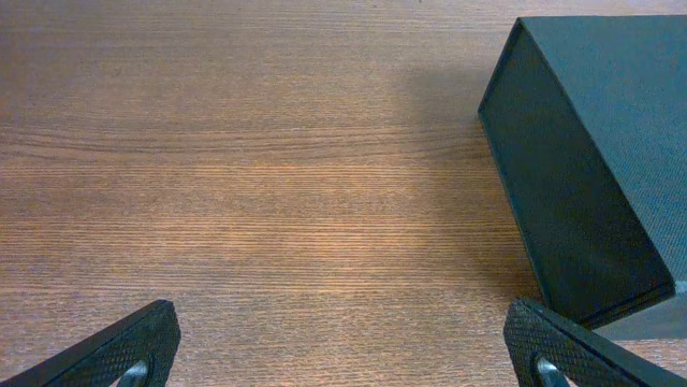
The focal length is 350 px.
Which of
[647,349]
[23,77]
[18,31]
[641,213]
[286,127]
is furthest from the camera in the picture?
[18,31]

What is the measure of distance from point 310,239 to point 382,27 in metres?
0.25

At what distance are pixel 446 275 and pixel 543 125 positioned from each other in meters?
0.11

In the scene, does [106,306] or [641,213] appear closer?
[641,213]

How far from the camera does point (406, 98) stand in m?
0.30

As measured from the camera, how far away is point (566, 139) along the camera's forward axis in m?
0.18

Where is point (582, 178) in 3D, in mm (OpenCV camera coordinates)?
(118, -8, 171)

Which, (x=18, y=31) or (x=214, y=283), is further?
(x=18, y=31)

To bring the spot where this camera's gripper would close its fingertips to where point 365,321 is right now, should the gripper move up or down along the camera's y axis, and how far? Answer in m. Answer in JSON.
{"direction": "down", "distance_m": 0.039}

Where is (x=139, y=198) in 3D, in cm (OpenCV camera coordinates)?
(-14.5, 0.3, 24.4)

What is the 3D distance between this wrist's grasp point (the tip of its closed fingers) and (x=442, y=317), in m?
0.13

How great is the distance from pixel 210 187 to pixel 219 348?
0.364ft

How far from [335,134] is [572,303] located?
0.629 feet

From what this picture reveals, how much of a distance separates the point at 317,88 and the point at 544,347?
0.27m

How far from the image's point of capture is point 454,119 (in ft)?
0.95

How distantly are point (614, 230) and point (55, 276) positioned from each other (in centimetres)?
30.5

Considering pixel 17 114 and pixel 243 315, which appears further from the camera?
pixel 17 114

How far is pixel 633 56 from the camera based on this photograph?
201 mm

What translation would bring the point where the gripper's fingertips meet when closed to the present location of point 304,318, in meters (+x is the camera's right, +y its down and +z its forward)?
(-0.022, 0.038, 0.105)

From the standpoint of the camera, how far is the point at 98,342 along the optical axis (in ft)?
0.22

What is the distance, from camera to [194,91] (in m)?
0.31

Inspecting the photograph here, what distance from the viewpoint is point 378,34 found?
358 millimetres

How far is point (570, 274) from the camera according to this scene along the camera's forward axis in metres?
0.18

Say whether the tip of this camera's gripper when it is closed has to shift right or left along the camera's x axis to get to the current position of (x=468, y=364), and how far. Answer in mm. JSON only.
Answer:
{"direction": "right", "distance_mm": 68}

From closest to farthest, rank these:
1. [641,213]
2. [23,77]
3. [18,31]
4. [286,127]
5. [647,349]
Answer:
[641,213] < [647,349] < [286,127] < [23,77] < [18,31]

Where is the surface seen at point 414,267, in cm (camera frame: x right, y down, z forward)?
(4.4, 4.6, 21.9)

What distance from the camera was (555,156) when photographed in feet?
0.63
